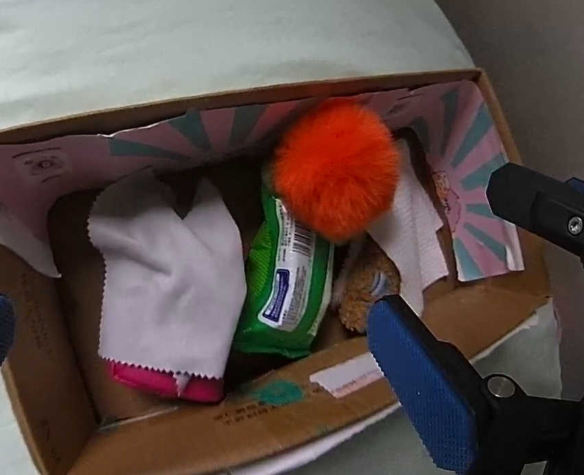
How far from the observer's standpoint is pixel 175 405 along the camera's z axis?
24.4 cm

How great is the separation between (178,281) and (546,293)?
0.241 meters

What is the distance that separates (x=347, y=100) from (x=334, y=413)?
0.551 ft

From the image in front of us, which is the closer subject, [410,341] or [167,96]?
[410,341]

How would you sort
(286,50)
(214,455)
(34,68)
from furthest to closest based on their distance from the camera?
(286,50)
(34,68)
(214,455)

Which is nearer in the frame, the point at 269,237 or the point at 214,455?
the point at 214,455

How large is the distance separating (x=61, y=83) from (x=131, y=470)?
0.258 m

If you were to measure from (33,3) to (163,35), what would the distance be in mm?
114

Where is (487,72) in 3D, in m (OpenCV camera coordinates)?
(0.295, -0.221, 0.533)

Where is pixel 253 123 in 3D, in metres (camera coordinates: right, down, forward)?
(-0.020, -0.062, 0.225)

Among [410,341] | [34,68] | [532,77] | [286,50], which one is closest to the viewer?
[410,341]

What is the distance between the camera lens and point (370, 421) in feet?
0.659

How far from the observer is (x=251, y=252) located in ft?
0.851

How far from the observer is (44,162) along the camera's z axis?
7.17 inches

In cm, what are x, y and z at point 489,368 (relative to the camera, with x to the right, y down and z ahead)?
(19.1, 12.5, 35.4)

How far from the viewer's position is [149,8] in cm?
28.7

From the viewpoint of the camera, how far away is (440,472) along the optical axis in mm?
322

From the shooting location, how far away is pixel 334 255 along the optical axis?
0.278 metres

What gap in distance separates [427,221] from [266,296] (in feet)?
0.510

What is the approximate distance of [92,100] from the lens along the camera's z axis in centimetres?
26.3

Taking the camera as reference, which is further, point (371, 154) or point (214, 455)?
point (371, 154)

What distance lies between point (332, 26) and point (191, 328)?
28.5cm

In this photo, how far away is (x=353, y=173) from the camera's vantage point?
0.697 feet
